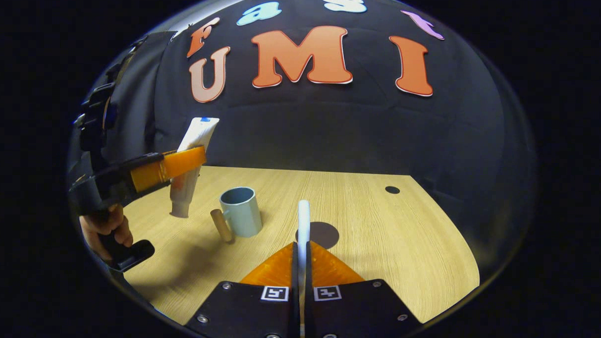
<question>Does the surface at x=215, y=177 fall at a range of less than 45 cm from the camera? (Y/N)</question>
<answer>N</answer>
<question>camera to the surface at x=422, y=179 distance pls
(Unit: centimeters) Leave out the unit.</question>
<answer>52.9</answer>
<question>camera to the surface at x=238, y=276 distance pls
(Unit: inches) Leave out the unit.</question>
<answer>7.5</answer>
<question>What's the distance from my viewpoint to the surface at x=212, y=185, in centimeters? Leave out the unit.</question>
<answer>52.5</answer>
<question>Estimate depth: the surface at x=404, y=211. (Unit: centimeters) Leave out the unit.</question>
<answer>34.6</answer>
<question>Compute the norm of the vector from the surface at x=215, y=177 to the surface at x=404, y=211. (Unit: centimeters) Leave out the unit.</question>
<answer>69.0</answer>
